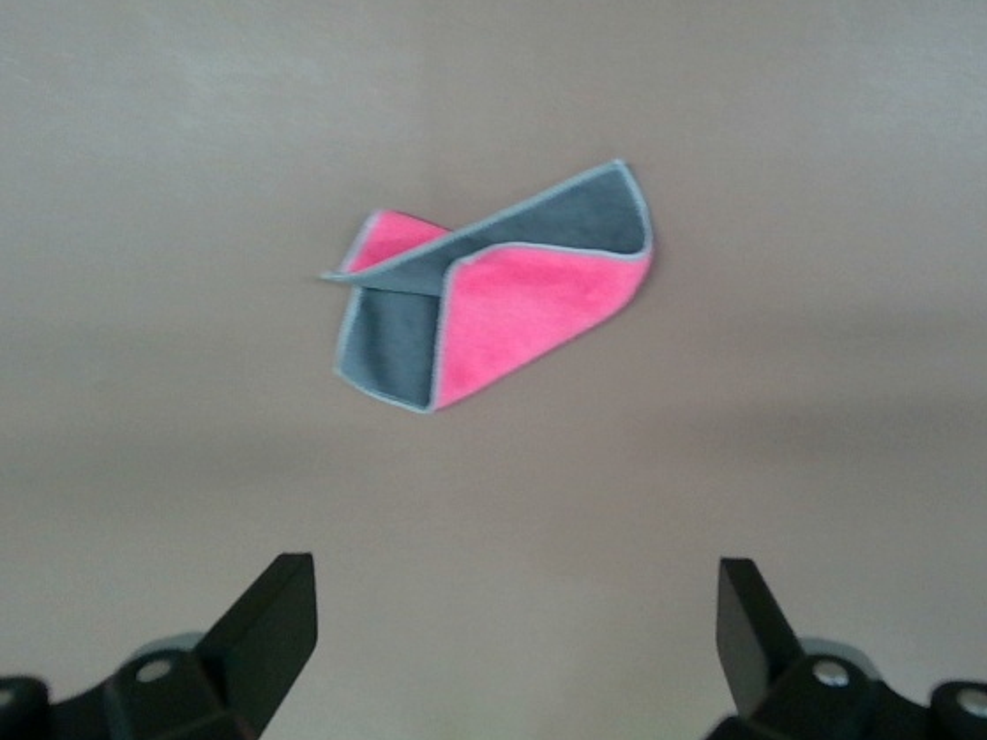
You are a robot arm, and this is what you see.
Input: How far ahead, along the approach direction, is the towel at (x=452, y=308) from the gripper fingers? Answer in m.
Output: 0.355 metres.
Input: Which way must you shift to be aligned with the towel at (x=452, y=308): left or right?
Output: Left.
